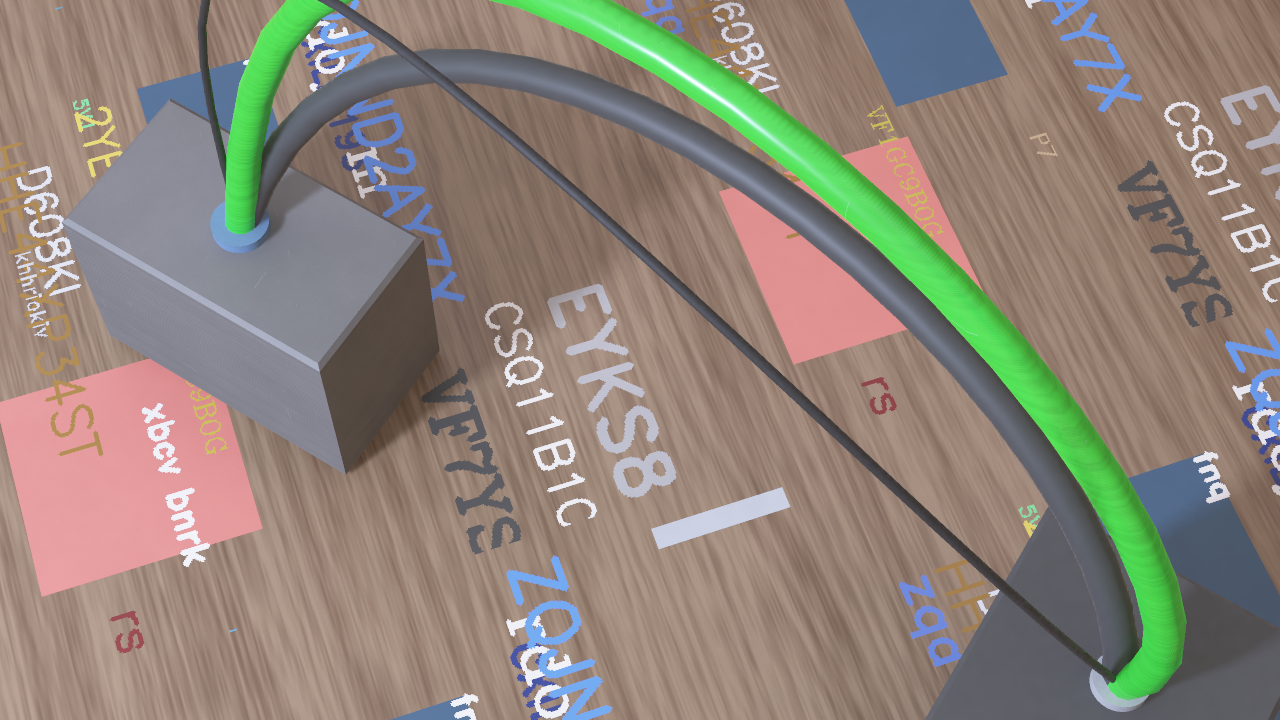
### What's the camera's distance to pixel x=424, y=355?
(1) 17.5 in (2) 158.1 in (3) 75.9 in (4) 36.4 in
4

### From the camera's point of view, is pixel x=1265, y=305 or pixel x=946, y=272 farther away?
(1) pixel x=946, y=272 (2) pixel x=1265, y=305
2

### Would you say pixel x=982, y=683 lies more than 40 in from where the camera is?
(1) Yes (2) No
2

